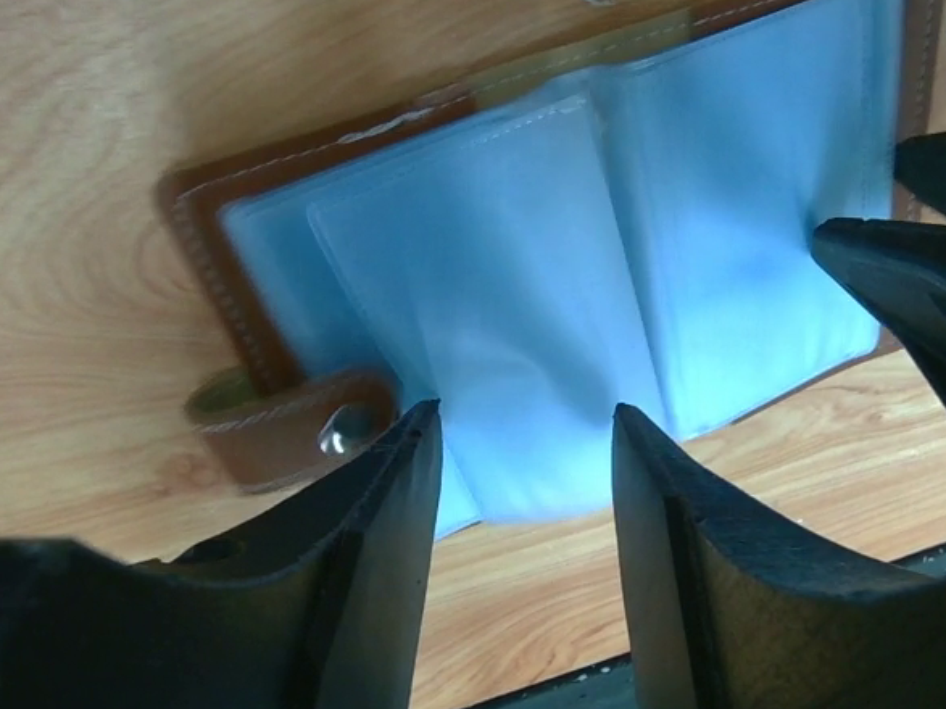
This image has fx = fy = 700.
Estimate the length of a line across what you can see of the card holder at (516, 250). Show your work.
Actual size ≈ 15.9 cm
Edge pixels: (194, 397), (888, 180)
Apparent size = √((888 - 194)² + (397 - 180)²) = 727 px
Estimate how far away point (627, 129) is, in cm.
13.4
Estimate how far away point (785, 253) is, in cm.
15.8
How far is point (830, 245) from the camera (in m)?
0.147
